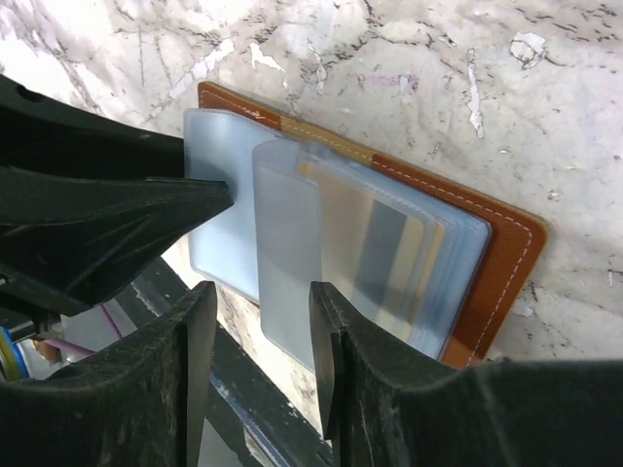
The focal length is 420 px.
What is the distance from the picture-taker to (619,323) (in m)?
0.115

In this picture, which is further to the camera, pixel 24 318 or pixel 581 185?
pixel 24 318

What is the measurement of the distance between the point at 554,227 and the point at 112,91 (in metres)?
0.262

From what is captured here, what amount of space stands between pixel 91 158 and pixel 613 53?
170 mm

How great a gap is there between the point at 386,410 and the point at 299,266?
0.121 metres

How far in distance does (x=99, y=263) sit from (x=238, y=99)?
9.0 centimetres

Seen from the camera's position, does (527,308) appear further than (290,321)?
No

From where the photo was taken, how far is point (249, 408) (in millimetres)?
292

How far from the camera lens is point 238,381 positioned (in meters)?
0.291

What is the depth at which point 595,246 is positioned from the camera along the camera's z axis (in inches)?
4.44

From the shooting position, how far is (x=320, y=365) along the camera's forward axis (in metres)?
0.131

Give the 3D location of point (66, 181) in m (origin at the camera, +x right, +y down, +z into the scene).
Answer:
(-0.082, -0.017, 0.135)

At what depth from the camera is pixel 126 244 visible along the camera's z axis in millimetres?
172

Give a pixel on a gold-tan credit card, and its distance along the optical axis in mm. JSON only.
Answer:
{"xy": [343, 229], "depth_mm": 153}

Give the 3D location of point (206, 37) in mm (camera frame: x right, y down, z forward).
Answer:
(-47, -88, 186)

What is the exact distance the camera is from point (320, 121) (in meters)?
0.159

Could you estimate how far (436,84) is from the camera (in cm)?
12.5

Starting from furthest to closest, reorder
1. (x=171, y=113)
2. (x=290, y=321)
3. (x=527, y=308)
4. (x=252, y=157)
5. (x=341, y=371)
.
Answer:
(x=171, y=113)
(x=290, y=321)
(x=252, y=157)
(x=527, y=308)
(x=341, y=371)
